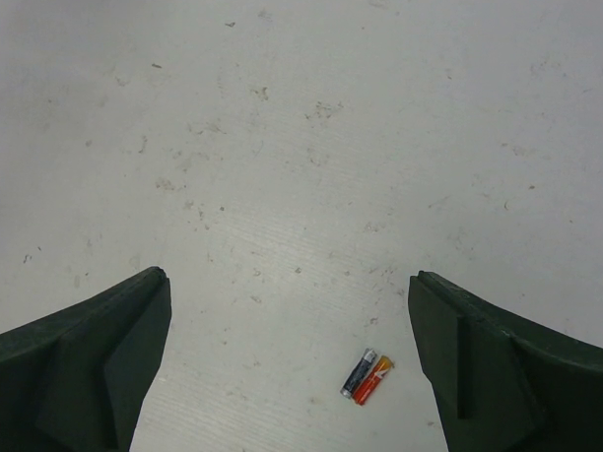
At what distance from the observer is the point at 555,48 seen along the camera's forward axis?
41.3 cm

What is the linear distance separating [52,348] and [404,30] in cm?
45.0

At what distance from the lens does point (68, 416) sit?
0.082m

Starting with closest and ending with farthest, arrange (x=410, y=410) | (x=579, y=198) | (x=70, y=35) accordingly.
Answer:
(x=410, y=410)
(x=579, y=198)
(x=70, y=35)

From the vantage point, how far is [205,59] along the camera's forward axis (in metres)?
0.453

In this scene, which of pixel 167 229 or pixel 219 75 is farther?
pixel 219 75

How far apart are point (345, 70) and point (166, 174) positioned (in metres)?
0.208

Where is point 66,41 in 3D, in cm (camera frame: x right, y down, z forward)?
(-26.9, -21.1, 48.1)

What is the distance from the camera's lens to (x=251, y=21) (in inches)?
18.14

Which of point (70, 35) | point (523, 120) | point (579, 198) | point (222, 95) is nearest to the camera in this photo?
point (579, 198)

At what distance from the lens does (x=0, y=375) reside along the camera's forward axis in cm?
6.3

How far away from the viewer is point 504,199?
379 millimetres

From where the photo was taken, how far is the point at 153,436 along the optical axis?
1.168ft

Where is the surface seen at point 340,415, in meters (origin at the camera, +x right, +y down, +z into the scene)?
(0.031, 0.153, 0.346)

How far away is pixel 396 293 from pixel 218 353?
0.162 m

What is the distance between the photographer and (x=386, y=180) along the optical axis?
395 mm

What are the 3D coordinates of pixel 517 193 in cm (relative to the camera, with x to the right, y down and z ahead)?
(19.2, -2.9, 37.9)

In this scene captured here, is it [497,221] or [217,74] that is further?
[217,74]

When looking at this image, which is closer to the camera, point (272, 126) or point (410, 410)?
point (410, 410)

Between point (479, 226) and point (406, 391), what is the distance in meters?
0.154

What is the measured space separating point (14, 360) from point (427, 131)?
391 mm

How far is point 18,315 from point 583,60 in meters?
0.592

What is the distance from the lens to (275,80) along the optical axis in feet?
1.434
